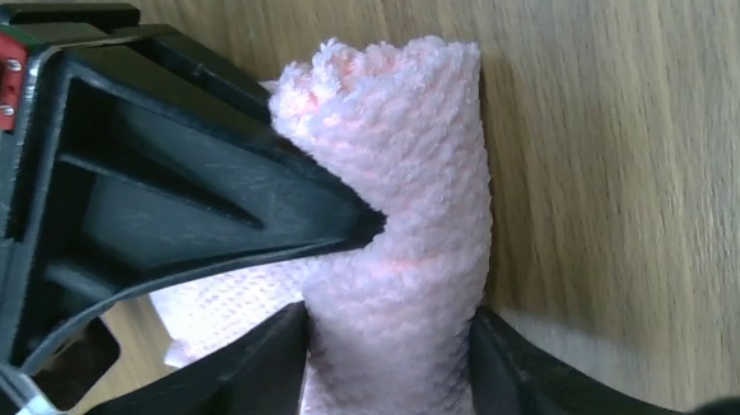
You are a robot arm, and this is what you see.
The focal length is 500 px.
Would moving the gripper 30 millimetres in its pointing direction leave it still before the pink towel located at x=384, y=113?
A) Yes B) No
B
